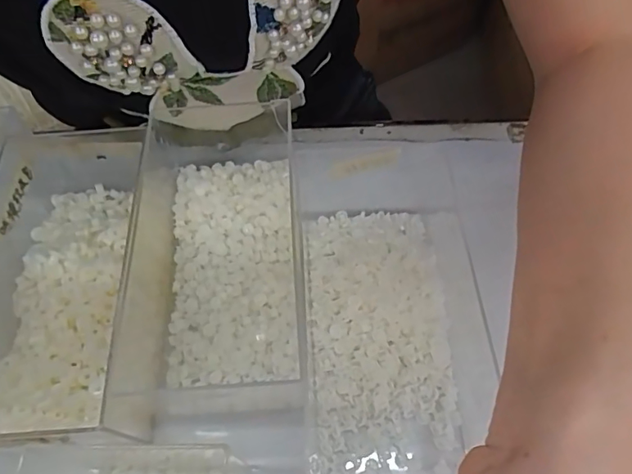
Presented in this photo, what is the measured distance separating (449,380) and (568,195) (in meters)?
0.12

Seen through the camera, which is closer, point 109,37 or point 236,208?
point 109,37

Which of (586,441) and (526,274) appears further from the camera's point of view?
(526,274)

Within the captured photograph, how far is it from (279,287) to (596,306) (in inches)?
7.05

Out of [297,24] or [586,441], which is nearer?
[586,441]

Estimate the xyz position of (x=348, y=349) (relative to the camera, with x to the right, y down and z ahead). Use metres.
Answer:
(0.019, 0.065, 0.274)

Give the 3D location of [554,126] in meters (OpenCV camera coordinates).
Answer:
(0.117, -0.055, 0.235)

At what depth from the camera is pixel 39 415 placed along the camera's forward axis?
0.808ft

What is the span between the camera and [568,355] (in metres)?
0.15

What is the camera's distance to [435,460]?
0.25 meters

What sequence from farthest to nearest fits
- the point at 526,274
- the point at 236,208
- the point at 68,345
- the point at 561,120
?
1. the point at 236,208
2. the point at 68,345
3. the point at 561,120
4. the point at 526,274

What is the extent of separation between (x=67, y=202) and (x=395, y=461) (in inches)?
10.64

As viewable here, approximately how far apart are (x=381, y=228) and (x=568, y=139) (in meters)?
0.13

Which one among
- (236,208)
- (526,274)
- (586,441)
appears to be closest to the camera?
(586,441)

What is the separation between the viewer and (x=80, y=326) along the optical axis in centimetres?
27.1

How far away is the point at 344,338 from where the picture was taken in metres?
0.28

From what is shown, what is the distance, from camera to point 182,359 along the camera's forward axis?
11.13 inches

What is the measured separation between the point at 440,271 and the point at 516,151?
141 mm

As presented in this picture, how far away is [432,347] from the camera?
272mm

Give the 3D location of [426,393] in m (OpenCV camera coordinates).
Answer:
(0.062, 0.087, 0.266)

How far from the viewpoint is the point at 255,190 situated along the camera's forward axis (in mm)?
328

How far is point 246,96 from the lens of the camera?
300 mm
